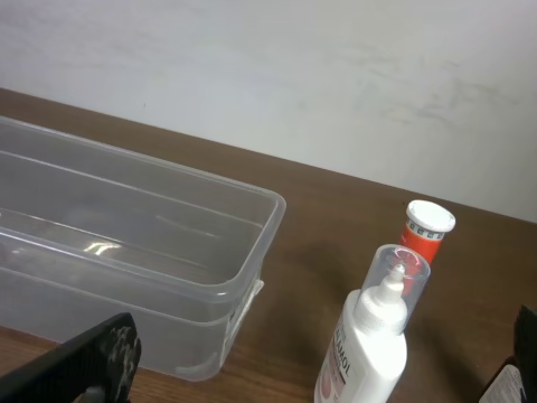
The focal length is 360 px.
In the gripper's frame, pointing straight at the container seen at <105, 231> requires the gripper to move down.
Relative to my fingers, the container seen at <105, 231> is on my left.
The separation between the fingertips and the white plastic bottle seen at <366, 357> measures 11.2 cm.
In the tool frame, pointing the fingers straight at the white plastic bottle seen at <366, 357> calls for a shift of 2.8 cm right and 8.5 cm down.
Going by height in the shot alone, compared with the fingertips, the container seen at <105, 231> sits higher.
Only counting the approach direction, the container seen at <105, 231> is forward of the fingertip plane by 23.7 cm.
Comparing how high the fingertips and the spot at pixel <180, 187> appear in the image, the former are lower.
